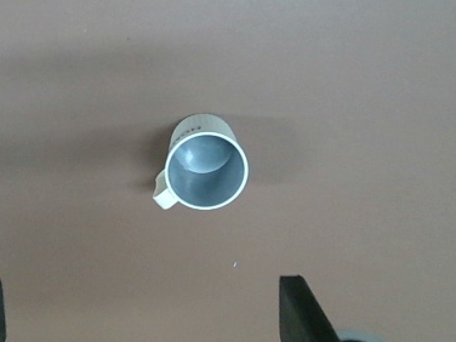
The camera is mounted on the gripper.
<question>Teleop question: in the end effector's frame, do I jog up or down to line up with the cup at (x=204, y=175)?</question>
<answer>down</answer>
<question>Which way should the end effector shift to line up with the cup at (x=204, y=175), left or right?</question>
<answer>right</answer>
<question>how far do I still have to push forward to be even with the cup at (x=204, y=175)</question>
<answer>39.0 cm</answer>
